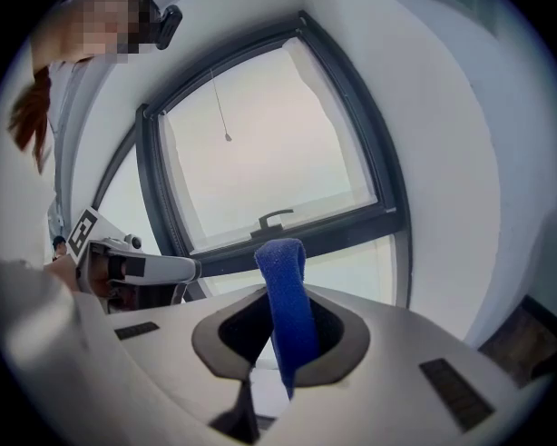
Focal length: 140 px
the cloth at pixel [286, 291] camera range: 3 in
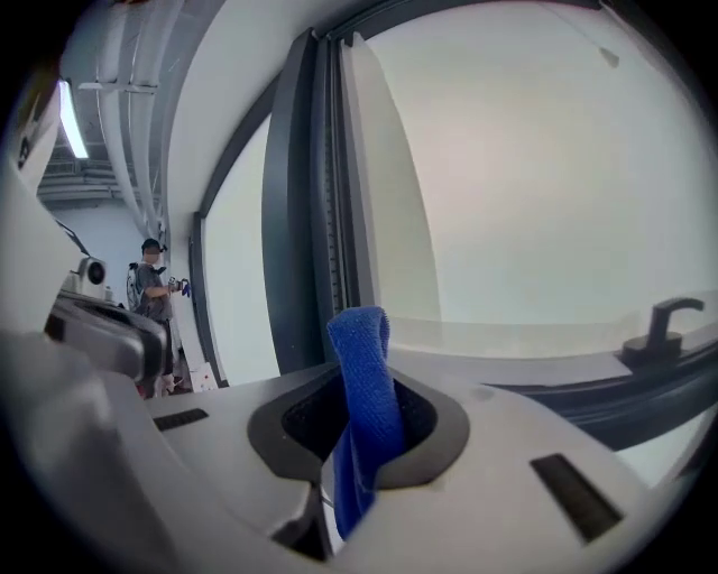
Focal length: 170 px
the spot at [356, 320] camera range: 3 in
